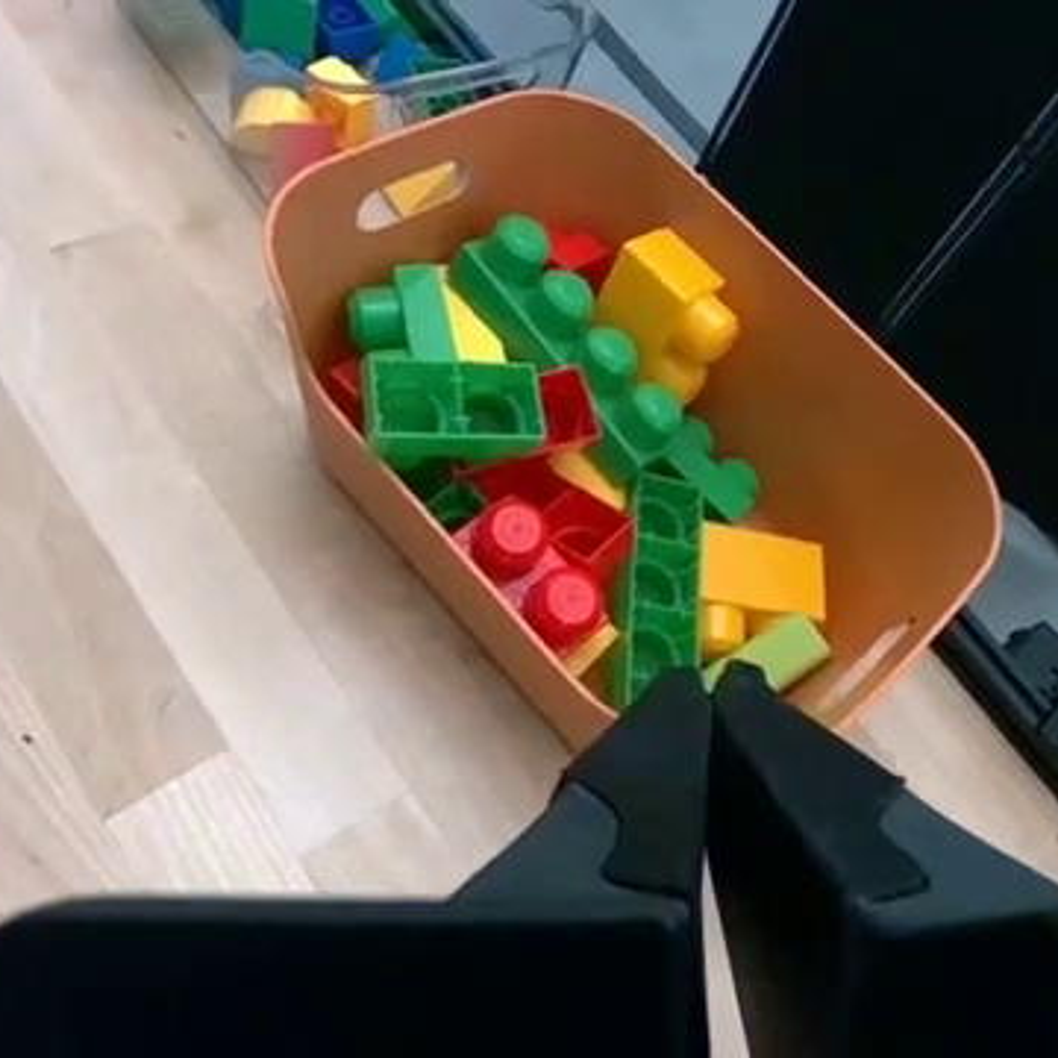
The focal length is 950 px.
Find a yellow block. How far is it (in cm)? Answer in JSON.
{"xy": [762, 568], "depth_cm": 42.7}
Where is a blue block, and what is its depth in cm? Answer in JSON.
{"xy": [342, 42], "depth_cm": 52.4}
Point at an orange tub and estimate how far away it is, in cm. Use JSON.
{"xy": [880, 486], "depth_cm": 41.2}
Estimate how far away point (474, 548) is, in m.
0.359
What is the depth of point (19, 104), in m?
0.469
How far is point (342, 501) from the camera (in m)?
0.421
